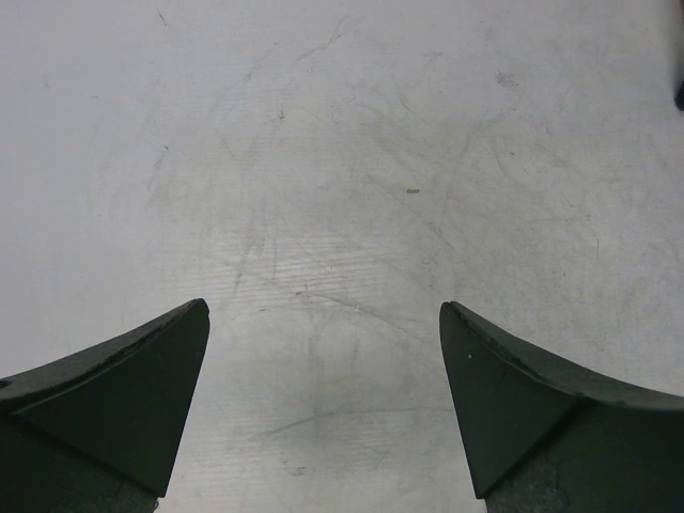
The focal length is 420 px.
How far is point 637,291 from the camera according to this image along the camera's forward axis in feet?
1.105

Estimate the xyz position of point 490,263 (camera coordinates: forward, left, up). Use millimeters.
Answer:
(335, -120, -2)

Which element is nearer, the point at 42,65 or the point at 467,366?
the point at 467,366

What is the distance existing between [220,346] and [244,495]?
10.8 centimetres

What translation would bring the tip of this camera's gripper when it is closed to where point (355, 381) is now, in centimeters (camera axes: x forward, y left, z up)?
(16.8, -1.7, -7.3)

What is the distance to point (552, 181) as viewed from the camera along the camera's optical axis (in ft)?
1.136

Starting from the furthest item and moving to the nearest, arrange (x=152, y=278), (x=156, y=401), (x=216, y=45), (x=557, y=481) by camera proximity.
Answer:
(x=216, y=45) > (x=152, y=278) > (x=156, y=401) > (x=557, y=481)

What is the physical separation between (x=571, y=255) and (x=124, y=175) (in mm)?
364

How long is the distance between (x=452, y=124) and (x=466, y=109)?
0.061 ft

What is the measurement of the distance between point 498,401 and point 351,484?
0.251 meters

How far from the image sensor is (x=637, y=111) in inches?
14.12

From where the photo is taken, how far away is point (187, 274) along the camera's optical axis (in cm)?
32.2

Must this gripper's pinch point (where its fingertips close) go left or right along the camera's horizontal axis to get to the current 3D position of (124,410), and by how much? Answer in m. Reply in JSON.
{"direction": "left", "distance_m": 0.043}

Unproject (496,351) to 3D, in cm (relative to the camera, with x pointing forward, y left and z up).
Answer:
(9.7, -3.6, -2.1)

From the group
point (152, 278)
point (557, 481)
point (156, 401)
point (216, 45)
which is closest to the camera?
point (557, 481)

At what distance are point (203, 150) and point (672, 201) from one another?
1.284 ft

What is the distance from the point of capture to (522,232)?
13.36 inches

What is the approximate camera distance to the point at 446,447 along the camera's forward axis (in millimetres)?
313

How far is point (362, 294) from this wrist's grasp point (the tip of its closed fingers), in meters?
0.179

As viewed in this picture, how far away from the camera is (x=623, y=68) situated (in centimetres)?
36.4

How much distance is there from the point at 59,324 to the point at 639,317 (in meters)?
0.452

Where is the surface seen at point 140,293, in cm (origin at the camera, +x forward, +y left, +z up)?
(31.9, 15.2, -2.4)

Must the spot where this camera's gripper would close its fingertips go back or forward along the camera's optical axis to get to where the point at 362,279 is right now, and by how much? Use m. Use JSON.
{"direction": "forward", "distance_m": 0.179}

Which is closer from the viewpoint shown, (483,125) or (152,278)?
(152,278)

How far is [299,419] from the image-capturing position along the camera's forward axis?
312 millimetres

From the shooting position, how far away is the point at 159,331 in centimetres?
11.0

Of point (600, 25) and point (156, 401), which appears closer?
point (156, 401)
